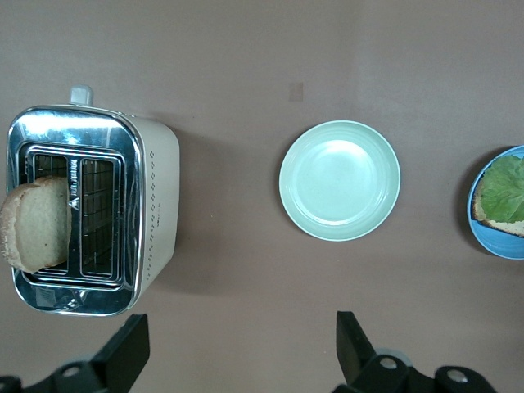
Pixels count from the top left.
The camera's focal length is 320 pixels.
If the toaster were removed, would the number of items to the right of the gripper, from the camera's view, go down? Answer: no
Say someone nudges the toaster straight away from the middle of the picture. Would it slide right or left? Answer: left
